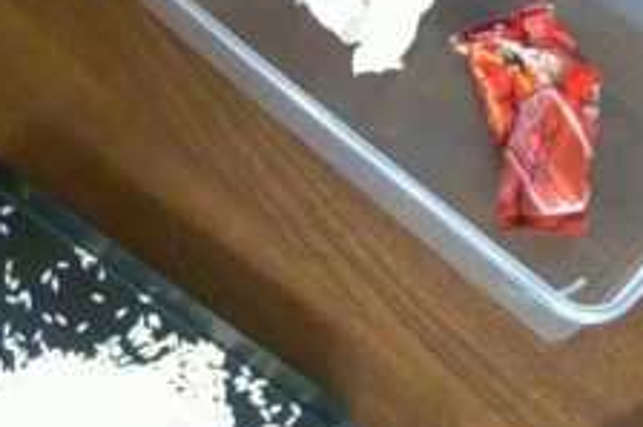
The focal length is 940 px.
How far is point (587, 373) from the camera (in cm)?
41.3
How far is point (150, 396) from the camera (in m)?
0.423
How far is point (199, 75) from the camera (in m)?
0.502
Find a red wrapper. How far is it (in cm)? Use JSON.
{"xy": [538, 81], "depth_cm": 43.9}
